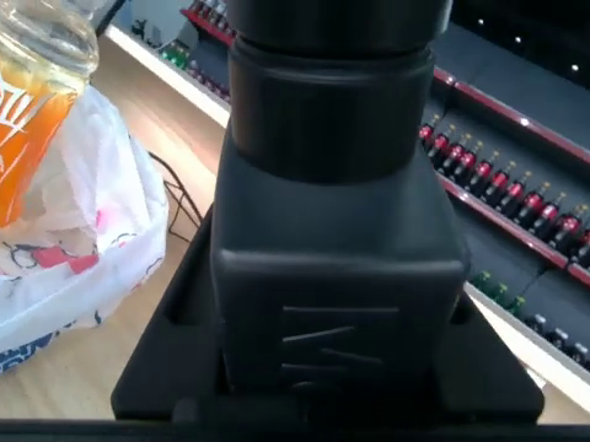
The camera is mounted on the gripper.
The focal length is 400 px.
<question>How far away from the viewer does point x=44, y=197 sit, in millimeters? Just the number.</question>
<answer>347</answer>
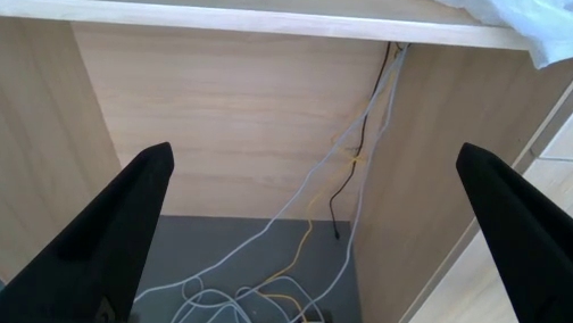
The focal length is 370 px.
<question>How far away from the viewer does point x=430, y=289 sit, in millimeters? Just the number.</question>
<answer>678</answer>
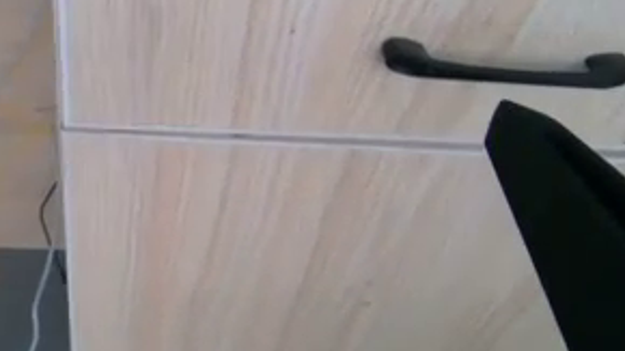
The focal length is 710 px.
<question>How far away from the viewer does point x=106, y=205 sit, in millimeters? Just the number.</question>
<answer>411</answer>
